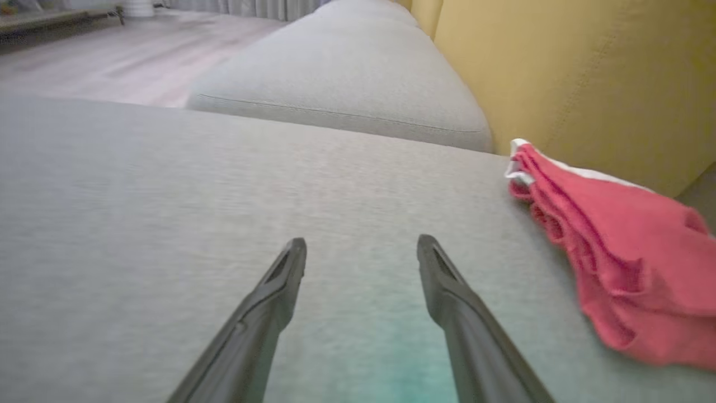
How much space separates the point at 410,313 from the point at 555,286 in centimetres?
9.8

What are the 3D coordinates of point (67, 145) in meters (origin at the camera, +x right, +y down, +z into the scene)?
(-0.240, -0.066, 0.217)

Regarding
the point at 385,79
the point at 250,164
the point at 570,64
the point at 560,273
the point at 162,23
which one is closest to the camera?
the point at 560,273

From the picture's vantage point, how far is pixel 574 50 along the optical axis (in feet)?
1.21

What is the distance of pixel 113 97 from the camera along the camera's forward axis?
1185mm

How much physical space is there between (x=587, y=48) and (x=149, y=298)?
21.09 inches

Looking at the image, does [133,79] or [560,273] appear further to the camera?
[133,79]

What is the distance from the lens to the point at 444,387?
119mm

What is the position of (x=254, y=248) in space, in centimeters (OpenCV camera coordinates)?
(-6.0, 1.3, 15.8)

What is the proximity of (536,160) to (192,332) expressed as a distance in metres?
0.25

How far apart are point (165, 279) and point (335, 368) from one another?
0.10 meters

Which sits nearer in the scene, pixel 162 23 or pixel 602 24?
pixel 602 24

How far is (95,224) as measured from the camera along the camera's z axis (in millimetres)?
157

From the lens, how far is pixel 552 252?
0.624 ft

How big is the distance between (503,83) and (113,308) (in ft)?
2.15

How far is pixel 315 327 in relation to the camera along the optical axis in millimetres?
130

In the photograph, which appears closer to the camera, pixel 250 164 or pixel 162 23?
pixel 250 164

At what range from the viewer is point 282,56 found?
559 mm

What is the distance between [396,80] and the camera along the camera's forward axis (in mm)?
532

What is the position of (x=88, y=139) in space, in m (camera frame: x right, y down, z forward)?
(-0.230, -0.073, 0.226)

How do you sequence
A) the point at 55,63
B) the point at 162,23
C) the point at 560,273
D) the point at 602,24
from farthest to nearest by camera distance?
the point at 162,23
the point at 55,63
the point at 602,24
the point at 560,273

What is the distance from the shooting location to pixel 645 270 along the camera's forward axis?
128 mm

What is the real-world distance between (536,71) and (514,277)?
1.429 feet
